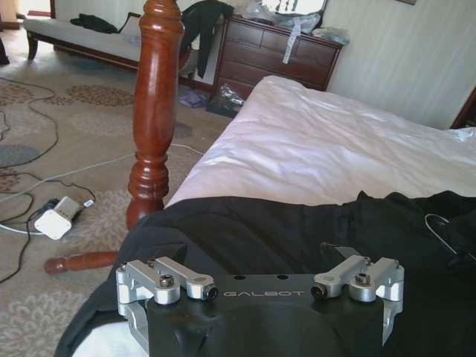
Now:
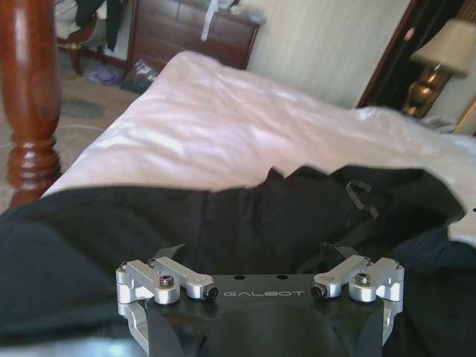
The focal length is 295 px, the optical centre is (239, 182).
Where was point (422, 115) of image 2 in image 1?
out of view
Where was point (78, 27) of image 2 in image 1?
hidden
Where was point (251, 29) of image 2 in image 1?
[333, 50]
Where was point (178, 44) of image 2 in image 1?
[260, 69]
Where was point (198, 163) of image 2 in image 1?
[293, 182]
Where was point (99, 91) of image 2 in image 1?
[188, 113]
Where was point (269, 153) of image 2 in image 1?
[360, 175]
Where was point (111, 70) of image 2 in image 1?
[199, 94]
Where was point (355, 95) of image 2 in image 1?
[450, 115]
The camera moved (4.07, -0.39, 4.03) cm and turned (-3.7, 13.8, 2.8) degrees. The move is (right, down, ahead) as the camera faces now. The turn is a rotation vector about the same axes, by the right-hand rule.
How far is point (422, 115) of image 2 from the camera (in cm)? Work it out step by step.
Match in image 1: out of view, so can't triangulate
Estimated depth ≈ 244.4 cm
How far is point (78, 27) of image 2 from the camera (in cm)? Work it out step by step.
Match in image 1: hidden, so can't triangulate
Estimated depth ≈ 243.9 cm
